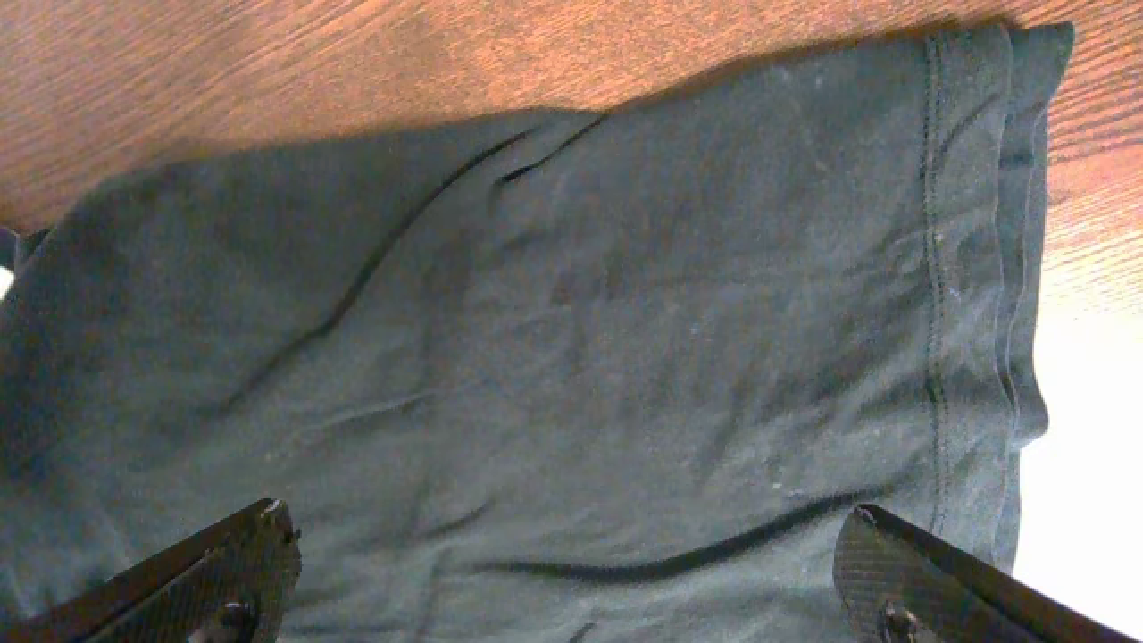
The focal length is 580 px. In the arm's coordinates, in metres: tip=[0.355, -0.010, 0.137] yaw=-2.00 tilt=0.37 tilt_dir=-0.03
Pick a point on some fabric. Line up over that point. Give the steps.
Fabric: pixel (574, 342)
Where the gripper would land: (620, 372)
Error right in the image ≈ -0.020 m
Error up in the image ≈ 0.012 m
Image right, in the arm's axes = (cos(yaw), sin(yaw)) = (cos(-2.00), sin(-2.00)) = (-0.416, -0.909)
Image up, in the arm's axes = (-sin(yaw), cos(yaw)) = (0.909, -0.416)
Move = error right * image right + error up * image up = -0.020 * (-0.416, -0.909) + 0.012 * (0.909, -0.416) = (0.019, 0.013) m
New position = tip + move = (0.355, -0.010) + (0.019, 0.013) = (0.374, 0.003) m
Distance to move = sqrt(0.019^2 + 0.013^2) = 0.023 m
Lined up already (within 0.02 m)? 0.023 >= 0.02, so no
